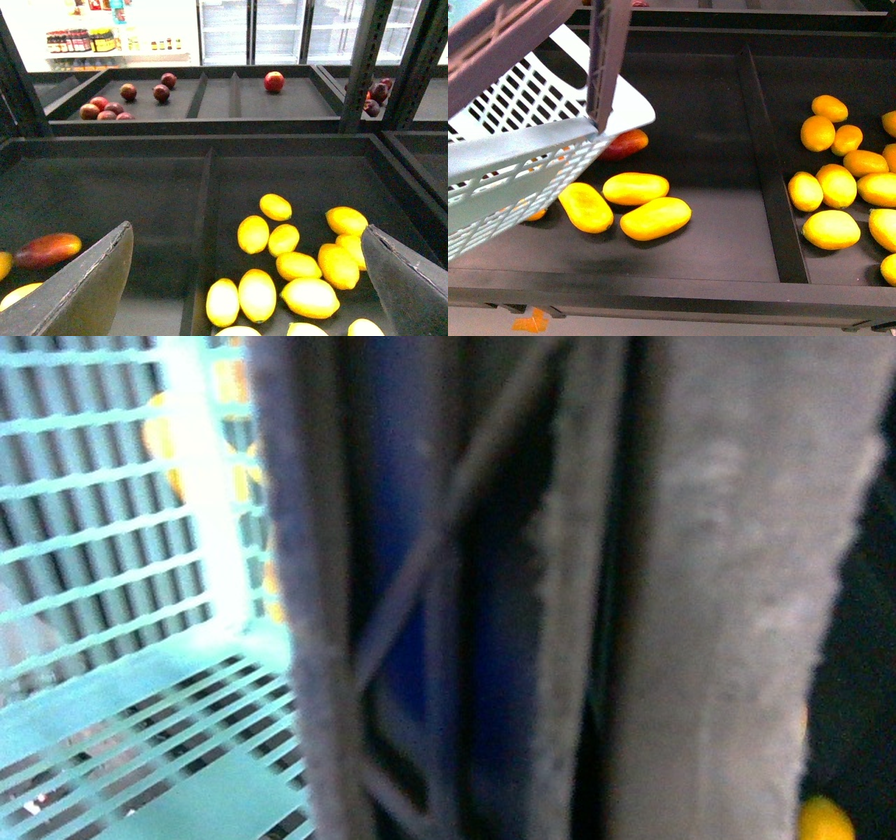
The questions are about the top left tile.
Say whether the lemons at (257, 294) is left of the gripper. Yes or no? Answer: no
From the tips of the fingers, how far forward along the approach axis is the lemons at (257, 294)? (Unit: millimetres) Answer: roughly 228 mm
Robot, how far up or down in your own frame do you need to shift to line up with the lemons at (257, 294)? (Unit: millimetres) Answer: 350 mm down
